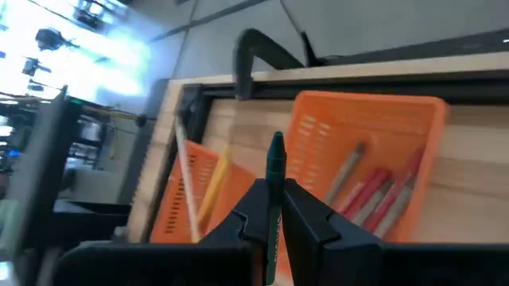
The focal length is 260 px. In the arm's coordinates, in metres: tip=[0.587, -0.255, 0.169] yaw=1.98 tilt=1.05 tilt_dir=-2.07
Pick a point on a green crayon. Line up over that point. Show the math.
Green crayon: at (274, 170)
Where the gripper would land: (402, 216)
Error right in the picture ≈ 0.007 m (measured parallel to the ground, though from here the point appears left of the landing spot)
Error up in the picture ≈ 0.004 m
Picture right, in the arm's axes = (cos(yaw), sin(yaw)) = (cos(1.98), sin(1.98)) = (-0.398, 0.917)
Picture up, in the arm's axes = (-sin(yaw), cos(yaw)) = (-0.917, -0.398)
Move = error right × picture right + error up × picture up = 0.007 × (-0.398, 0.917) + 0.004 × (-0.917, -0.398) = (-0.006, 0.005) m
Goal = tip + move = (0.587, -0.255) + (-0.006, 0.005) = (0.581, -0.250) m
Distance to move = √((-0.006)² + 0.005²) = 0.008 m
Lined up before the move (within 0.02 m)? 0.008 < 0.02, so yes
